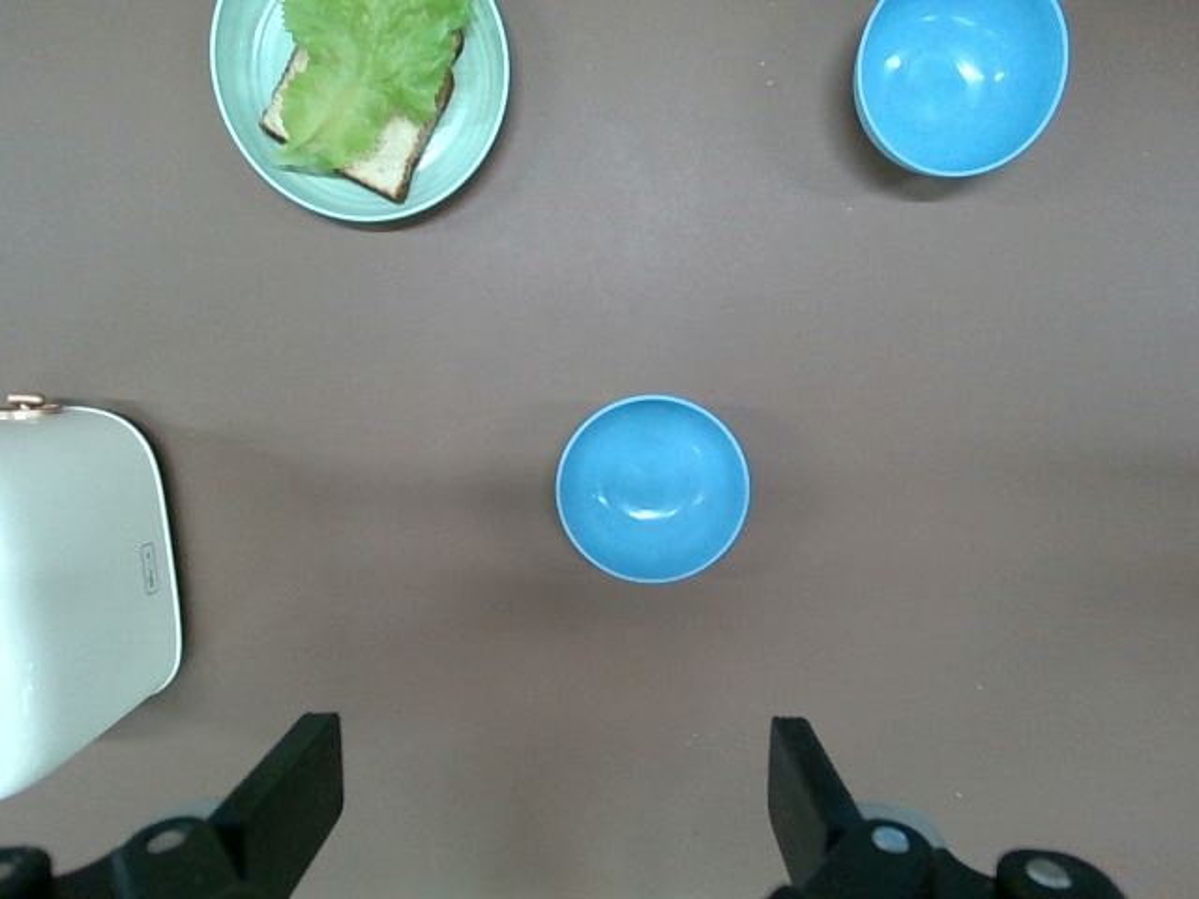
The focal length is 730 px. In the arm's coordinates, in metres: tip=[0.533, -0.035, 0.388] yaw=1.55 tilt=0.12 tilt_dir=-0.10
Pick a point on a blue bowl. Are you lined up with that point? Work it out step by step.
Blue bowl: pixel (651, 472)
Going straight down, the gripper lands at: (596, 434)
Error right in the image: about 0.040 m
Error up in the image: about -0.032 m
Image right, in the arm's axes = (cos(yaw), sin(yaw)) = (cos(1.55), sin(1.55)) = (0.021, 1.000)
Image up, in the arm's axes = (-sin(yaw), cos(yaw)) = (-1.000, 0.021)
Move = error right * image right + error up * image up = 0.040 * (0.021, 1.000) + (-0.032) * (-1.000, 0.021) = (0.033, 0.039) m
Goal = tip + move = (0.533, -0.035) + (0.033, 0.039) = (0.566, 0.004) m
Length of the move = sqrt(0.033^2 + 0.039^2) = 0.051 m
Lined up (within 0.02 m)? 0.051 >= 0.02, so no
